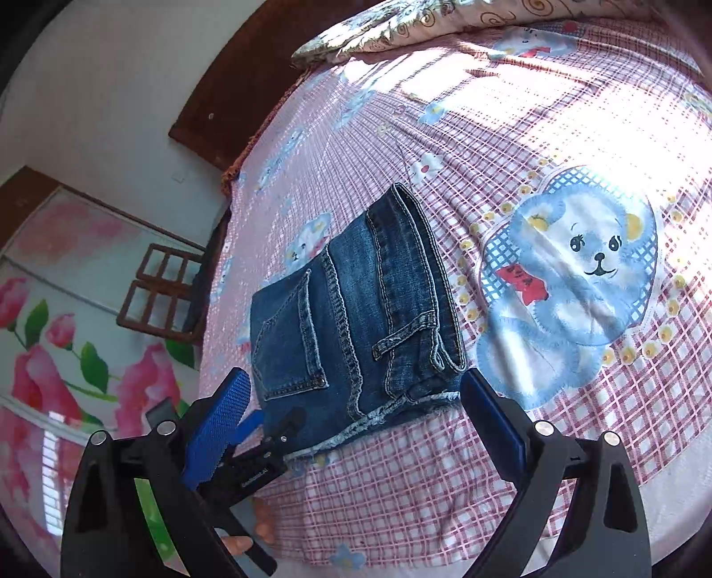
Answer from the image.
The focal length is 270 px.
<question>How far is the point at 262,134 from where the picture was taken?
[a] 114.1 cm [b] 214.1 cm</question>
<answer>[a] 114.1 cm</answer>
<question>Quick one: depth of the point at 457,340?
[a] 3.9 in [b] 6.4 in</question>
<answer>[b] 6.4 in</answer>
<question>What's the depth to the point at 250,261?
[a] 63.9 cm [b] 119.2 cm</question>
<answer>[a] 63.9 cm</answer>
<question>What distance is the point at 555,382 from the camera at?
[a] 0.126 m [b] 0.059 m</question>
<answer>[a] 0.126 m</answer>
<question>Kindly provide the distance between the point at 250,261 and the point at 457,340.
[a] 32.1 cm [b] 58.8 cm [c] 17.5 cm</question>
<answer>[b] 58.8 cm</answer>
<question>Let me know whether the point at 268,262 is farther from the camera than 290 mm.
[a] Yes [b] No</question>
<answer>[a] Yes</answer>
